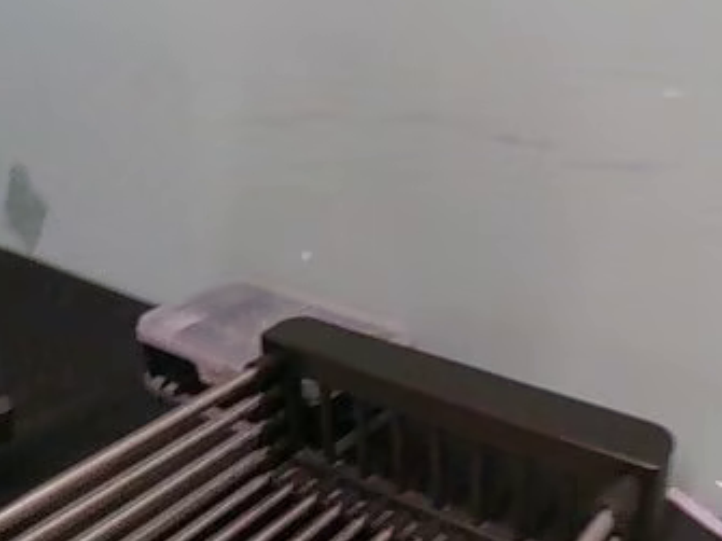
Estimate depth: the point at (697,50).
0.357 m.

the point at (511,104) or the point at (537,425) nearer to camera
The point at (537,425).

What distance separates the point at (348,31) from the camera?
0.491 m.

